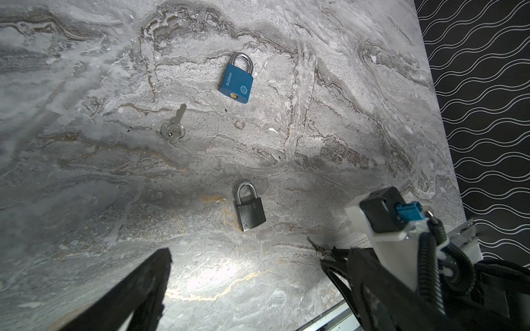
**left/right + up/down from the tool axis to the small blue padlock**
left 3 cm, then up 6 cm

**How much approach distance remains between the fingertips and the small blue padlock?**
around 18 cm

